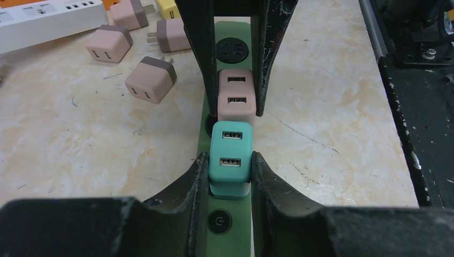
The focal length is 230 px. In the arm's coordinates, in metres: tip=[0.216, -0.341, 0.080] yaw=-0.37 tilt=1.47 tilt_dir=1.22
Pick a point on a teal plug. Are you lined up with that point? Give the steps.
Teal plug: at (231, 157)
Where the gripper would land if lowered straight down: (230, 158)
Offset right in the picture ≈ 0.002 m
Offset up in the picture ≈ -0.006 m
Picture right, in the arm's axes = (cos(yaw), sin(yaw)) = (cos(-0.37), sin(-0.37)) = (0.932, -0.362)
Picture up, in the arm's axes = (-sin(yaw), cos(yaw)) = (0.362, 0.932)
Move = offset right × picture right + offset up × picture up = 0.002 × (0.932, -0.362) + (-0.006) × (0.362, 0.932) = (0.000, -0.006) m
Target = tip + move = (0.216, -0.341) + (0.000, -0.006) = (0.216, -0.347) m
Distance to move = √(0.000² + (-0.006)²) = 0.006 m
Lined up (within 0.02 m)? 0.006 < 0.02, so yes
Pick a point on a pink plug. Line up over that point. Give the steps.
Pink plug: at (237, 96)
Where the gripper would land if lowered straight down: (230, 158)
Offset right in the picture ≈ 0.006 m
Offset up in the picture ≈ 0.038 m
Picture right, in the arm's axes = (cos(yaw), sin(yaw)) = (cos(-0.37), sin(-0.37)) = (0.932, -0.362)
Picture up, in the arm's axes = (-sin(yaw), cos(yaw)) = (0.362, 0.932)
Move = offset right × picture right + offset up × picture up = 0.006 × (0.932, -0.362) + 0.038 × (0.362, 0.932) = (0.019, 0.033) m
Target = tip + move = (0.216, -0.341) + (0.019, 0.033) = (0.235, -0.308) m
Distance to move = √(0.019² + 0.033²) = 0.038 m
Lined up before moving (within 0.02 m)? 0.038 ≥ 0.02, so no
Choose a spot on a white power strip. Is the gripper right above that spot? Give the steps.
White power strip: at (48, 18)
Where the gripper would land if lowered straight down: (230, 158)
Offset right in the picture ≈ -0.243 m
Offset up in the picture ≈ 0.219 m
Picture right, in the arm's axes = (cos(yaw), sin(yaw)) = (cos(-0.37), sin(-0.37)) = (0.932, -0.362)
Picture up, in the arm's axes = (-sin(yaw), cos(yaw)) = (0.362, 0.932)
Move = offset right × picture right + offset up × picture up = -0.243 × (0.932, -0.362) + 0.219 × (0.362, 0.932) = (-0.147, 0.292) m
Target = tip + move = (0.216, -0.341) + (-0.147, 0.292) = (0.069, -0.049) m
Distance to move = √((-0.147)² + 0.292²) = 0.327 m
Lined up (within 0.02 m)? 0.327 ≥ 0.02, so no
